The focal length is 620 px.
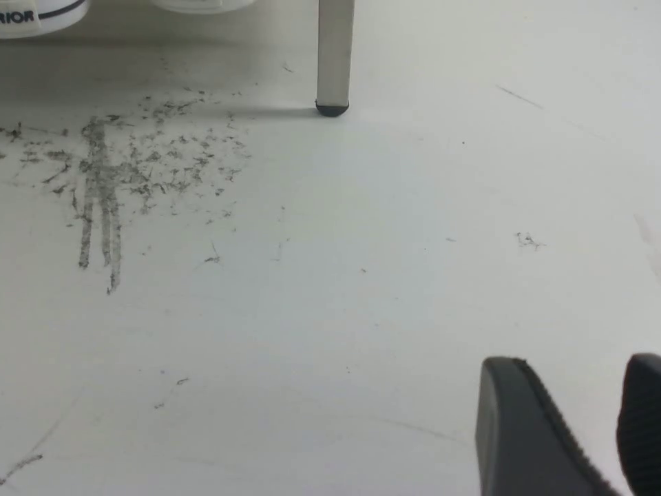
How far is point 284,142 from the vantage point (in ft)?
1.246

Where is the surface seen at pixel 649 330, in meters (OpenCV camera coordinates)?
(0.146, 0.038, 0.287)

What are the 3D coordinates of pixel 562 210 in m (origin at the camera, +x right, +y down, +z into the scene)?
(0.128, -0.021, 0.346)

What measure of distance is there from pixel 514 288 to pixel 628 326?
2.06 inches

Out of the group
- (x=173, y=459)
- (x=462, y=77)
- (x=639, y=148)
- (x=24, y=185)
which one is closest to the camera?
(x=173, y=459)

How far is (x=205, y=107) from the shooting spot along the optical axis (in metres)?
0.405

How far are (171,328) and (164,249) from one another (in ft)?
0.168

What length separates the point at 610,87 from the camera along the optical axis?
1.488 ft

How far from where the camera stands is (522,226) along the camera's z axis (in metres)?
0.334

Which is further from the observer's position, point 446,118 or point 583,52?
point 583,52

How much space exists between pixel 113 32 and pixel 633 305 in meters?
0.402

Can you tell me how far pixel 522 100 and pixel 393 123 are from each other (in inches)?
3.88

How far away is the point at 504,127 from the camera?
15.98 inches

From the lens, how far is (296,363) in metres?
0.261

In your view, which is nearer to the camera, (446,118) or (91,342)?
(91,342)

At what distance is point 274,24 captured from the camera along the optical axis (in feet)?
1.648

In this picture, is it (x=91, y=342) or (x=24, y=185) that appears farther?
(x=24, y=185)

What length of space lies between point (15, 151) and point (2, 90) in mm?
74

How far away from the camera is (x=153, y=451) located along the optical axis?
0.749 feet

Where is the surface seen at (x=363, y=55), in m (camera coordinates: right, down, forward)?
(0.024, -0.144, 0.470)

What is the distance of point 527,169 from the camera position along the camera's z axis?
0.373 meters

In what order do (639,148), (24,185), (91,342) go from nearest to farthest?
(91,342)
(24,185)
(639,148)

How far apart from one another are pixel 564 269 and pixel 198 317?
0.180 meters
